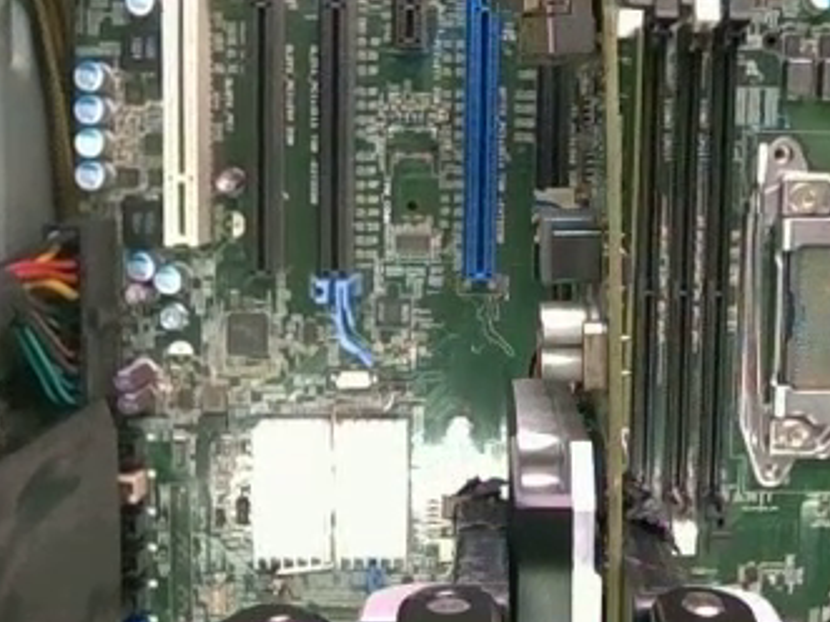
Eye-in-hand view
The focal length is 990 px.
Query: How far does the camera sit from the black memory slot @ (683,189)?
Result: 283 mm.
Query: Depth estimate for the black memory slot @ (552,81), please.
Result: 280 mm.
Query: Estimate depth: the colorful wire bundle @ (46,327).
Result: 248 mm.
